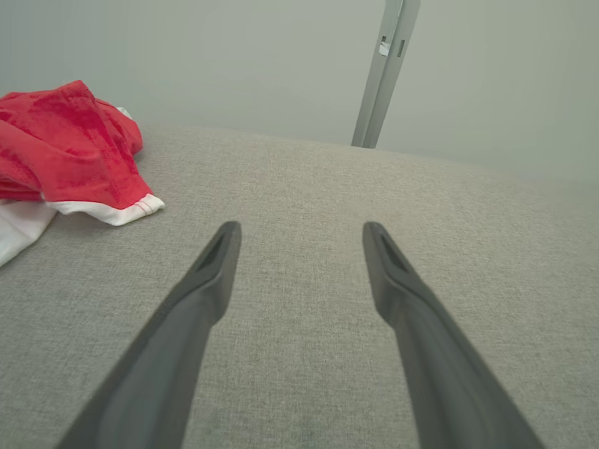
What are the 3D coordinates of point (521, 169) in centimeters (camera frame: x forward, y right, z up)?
(86.0, 62.6, 15.6)

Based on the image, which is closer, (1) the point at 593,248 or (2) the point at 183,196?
(2) the point at 183,196

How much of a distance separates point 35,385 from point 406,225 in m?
0.295

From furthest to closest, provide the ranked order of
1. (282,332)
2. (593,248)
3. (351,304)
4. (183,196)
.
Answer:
(593,248) > (183,196) > (351,304) > (282,332)

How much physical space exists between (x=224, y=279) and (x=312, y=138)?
736 millimetres

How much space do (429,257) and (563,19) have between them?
2.499 ft

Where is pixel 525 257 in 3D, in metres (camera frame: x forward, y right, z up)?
(0.288, 0.212, -0.031)

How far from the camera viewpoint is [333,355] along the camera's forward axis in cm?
19.1

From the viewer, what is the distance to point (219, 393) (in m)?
0.167

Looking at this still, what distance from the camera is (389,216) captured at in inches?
12.06

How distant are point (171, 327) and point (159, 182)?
0.266 m

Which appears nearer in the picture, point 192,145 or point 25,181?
point 25,181

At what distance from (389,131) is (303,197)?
0.574 m

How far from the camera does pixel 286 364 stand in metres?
0.183

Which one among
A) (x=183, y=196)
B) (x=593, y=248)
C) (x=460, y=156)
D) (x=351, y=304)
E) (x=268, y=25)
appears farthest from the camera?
(x=460, y=156)

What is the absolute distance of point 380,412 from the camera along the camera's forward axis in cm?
17.2

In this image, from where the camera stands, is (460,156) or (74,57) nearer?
(74,57)

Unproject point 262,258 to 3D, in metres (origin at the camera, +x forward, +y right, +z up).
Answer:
(0.240, -0.029, -0.026)

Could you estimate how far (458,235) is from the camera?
0.977ft

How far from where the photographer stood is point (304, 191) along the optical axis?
0.321 meters

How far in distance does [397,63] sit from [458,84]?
0.530ft

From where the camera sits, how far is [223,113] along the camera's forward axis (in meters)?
0.736

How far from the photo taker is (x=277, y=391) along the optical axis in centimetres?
17.2
